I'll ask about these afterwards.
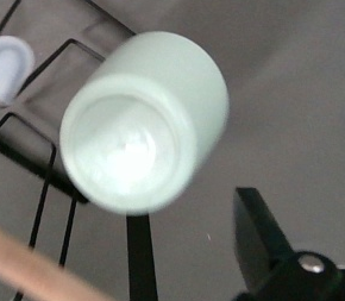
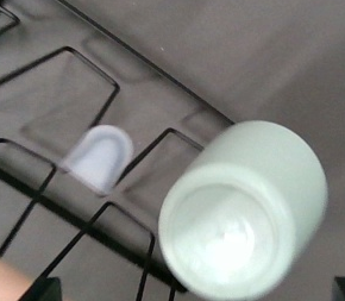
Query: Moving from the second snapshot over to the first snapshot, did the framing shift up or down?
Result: down
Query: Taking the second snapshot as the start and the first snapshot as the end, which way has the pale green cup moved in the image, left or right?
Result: left
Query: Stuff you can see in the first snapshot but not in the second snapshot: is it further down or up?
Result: down
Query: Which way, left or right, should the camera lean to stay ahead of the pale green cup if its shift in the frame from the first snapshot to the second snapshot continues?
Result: right
